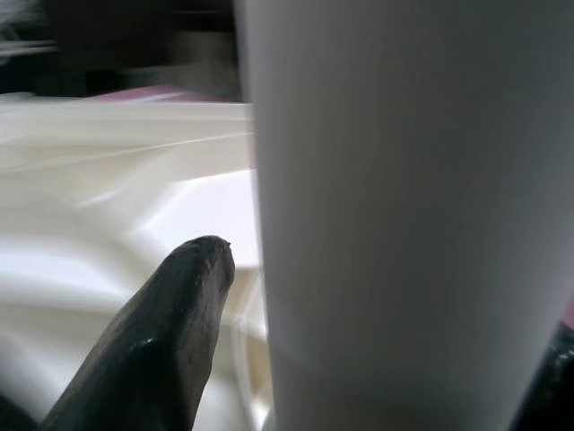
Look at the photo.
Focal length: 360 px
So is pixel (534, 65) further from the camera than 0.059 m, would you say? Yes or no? no
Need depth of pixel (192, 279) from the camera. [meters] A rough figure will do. around 0.07 m
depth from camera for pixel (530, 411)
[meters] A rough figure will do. around 0.07 m
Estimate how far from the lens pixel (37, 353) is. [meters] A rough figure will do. around 0.18 m
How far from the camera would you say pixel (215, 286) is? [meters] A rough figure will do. around 0.08 m
